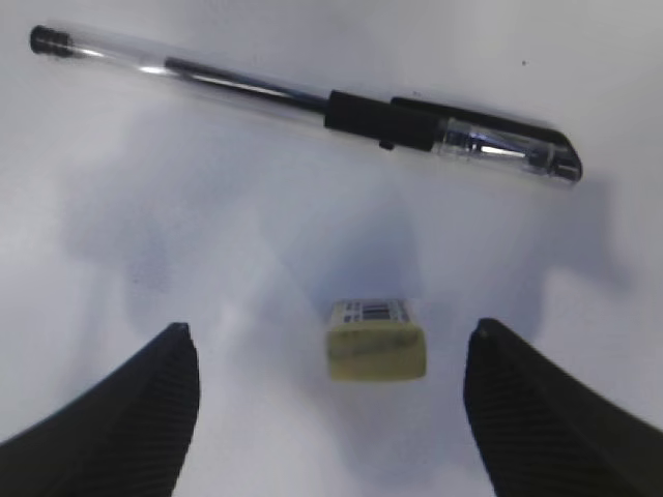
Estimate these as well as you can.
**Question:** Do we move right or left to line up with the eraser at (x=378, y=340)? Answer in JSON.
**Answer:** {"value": "right"}

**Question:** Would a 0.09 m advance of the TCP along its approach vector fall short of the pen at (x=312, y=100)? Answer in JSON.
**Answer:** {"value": false}

